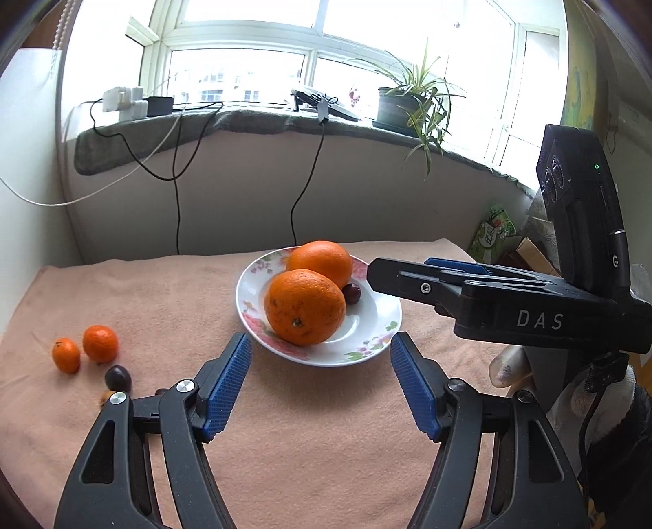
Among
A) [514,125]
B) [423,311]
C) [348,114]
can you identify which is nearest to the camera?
[423,311]

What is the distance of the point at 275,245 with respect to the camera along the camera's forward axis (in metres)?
0.52

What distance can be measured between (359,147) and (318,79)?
85.0 cm

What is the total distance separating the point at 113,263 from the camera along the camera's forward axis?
272mm

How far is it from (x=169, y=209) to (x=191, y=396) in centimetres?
42.7

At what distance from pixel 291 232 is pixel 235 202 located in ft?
0.45

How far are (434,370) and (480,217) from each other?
870 mm

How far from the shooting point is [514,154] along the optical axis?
4.608 ft

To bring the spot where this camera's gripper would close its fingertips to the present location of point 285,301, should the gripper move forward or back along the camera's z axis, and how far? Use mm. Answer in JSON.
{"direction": "forward", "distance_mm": 71}

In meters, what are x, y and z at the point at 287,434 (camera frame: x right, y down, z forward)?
(-0.027, 0.129, 0.165)

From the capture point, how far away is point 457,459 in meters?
0.04

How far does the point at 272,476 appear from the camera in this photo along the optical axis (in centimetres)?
13.4

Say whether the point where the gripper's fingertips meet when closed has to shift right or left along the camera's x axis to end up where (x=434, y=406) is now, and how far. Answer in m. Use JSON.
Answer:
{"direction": "right", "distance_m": 0.037}

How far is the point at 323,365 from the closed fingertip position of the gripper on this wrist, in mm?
74

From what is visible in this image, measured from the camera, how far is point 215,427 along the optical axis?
0.07m

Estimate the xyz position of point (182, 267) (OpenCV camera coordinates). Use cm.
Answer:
(-18.5, -0.5, 29.9)

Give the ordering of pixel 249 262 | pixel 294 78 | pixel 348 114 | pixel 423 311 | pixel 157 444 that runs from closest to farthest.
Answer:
pixel 157 444
pixel 423 311
pixel 249 262
pixel 348 114
pixel 294 78

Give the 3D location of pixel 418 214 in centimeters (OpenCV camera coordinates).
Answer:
(26.0, -15.2, 62.6)

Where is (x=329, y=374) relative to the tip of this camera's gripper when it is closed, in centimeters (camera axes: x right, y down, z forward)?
(0.8, 6.2, 8.9)

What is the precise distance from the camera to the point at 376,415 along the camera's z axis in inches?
7.37

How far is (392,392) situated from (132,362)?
254mm

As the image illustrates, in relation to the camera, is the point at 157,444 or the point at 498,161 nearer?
the point at 157,444

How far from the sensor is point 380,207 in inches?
22.37

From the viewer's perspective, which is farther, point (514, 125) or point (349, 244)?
point (514, 125)

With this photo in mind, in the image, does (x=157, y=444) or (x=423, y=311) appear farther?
(x=423, y=311)

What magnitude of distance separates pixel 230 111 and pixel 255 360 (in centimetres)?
38.5

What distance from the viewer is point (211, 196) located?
40.9cm
